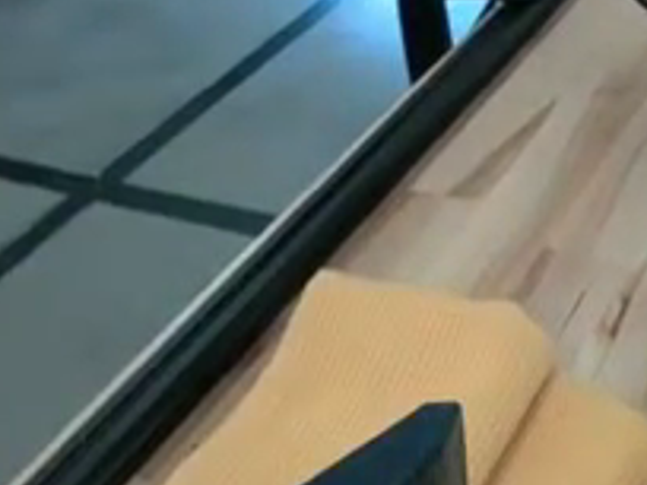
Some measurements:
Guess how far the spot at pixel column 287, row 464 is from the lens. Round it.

The spot at pixel column 287, row 464 sits about 0.4 metres away.

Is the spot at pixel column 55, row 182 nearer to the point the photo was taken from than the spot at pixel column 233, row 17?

Yes.

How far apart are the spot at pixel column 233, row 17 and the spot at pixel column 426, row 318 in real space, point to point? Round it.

Close to 2.6 metres.

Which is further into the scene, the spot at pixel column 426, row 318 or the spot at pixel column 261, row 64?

The spot at pixel column 261, row 64 is the farther one.

